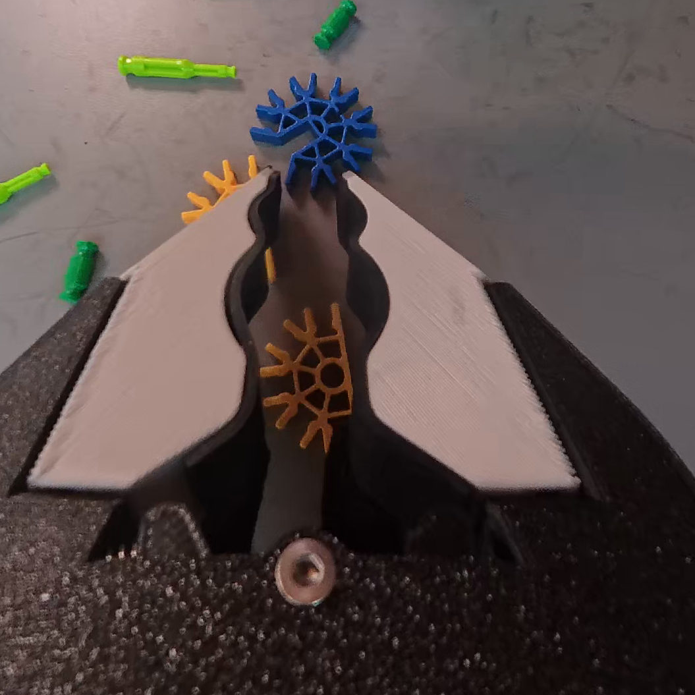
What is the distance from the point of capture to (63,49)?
6.01 inches

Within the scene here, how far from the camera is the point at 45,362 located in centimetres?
7.9

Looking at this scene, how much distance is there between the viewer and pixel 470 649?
5.5 centimetres

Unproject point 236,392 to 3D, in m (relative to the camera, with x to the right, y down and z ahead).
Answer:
(-0.016, 0.005, 0.078)

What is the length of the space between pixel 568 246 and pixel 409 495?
0.356 feet

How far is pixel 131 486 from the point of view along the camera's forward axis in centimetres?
6.7

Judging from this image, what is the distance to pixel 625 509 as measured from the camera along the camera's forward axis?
0.069m

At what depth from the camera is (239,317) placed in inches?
3.65

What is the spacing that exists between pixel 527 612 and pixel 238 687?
2.7cm

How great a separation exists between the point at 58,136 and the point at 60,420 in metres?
0.121

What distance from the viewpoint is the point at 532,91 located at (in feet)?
0.519

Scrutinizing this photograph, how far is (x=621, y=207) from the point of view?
0.157m

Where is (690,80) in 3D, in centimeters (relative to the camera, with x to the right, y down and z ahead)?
(10.9, -8.6, 16.0)

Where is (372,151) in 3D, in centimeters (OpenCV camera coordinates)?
(0.7, -6.0, 15.0)

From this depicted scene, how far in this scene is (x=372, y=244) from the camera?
0.345 ft
